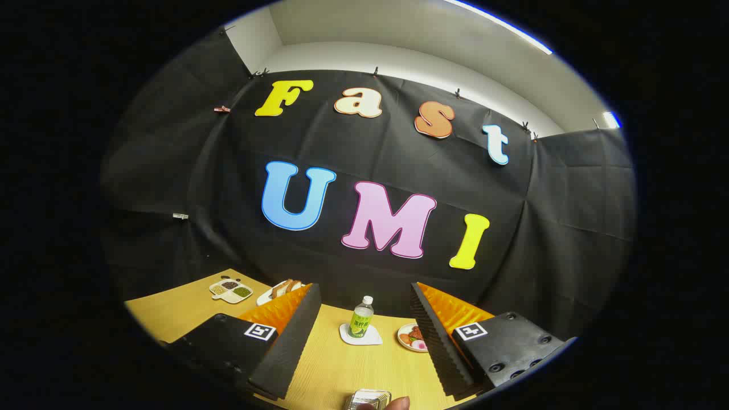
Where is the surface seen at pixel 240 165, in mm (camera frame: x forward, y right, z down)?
(778, -666, -278)

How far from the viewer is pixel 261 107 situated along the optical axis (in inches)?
30.58

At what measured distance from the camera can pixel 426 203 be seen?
2.547ft

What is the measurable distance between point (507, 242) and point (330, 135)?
1.105 meters

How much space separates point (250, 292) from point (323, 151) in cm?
77.8

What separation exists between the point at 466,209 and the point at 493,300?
67.8 centimetres

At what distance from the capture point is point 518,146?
79.9 centimetres

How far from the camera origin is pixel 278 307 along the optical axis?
0.094 meters

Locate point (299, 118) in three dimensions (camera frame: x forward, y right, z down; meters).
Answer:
(0.779, -0.349, -0.543)

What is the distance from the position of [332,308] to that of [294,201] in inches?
22.15

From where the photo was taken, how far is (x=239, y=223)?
2.569ft

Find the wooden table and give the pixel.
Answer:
(336, 364)

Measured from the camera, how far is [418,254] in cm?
77.9

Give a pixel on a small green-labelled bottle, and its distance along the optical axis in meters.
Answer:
(361,318), 0.467 meters

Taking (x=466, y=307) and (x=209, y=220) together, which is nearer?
(x=466, y=307)

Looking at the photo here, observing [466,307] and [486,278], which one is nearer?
[466,307]

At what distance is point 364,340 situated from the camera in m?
0.475

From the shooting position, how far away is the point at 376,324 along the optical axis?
0.604 metres
